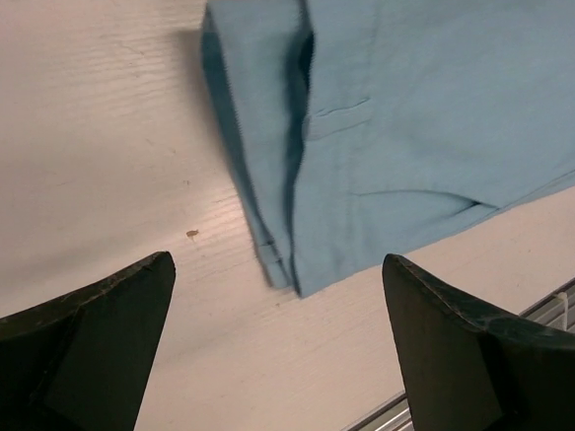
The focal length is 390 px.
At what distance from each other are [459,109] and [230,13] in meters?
0.19

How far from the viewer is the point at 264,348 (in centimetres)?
26.9

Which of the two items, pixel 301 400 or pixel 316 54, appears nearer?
pixel 316 54

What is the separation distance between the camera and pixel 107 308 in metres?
0.10

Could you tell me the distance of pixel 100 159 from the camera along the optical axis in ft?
0.65

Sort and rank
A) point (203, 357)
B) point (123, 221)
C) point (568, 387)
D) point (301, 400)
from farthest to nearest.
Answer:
1. point (301, 400)
2. point (203, 357)
3. point (123, 221)
4. point (568, 387)

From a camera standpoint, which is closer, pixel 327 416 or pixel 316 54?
pixel 316 54

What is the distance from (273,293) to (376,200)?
0.10m

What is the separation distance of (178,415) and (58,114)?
0.637 ft

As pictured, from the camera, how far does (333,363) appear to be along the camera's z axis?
0.30 meters

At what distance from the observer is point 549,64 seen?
0.33 m

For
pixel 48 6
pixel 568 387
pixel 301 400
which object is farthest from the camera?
pixel 301 400

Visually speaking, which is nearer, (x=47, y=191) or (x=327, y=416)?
(x=47, y=191)

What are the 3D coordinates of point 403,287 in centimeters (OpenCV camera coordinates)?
(3.7, 2.3, 12.1)

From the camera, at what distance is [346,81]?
0.769 feet

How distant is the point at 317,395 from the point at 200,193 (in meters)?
0.19

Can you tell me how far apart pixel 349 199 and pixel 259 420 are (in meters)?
0.17

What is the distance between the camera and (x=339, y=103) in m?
0.24

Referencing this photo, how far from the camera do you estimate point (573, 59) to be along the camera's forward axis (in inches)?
13.35

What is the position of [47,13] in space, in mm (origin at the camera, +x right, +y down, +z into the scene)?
(-108, -91, 175)

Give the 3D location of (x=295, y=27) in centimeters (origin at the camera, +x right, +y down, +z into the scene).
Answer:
(0.5, -10.1, 20.7)

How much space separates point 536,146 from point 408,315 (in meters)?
0.31

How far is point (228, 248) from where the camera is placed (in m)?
0.24
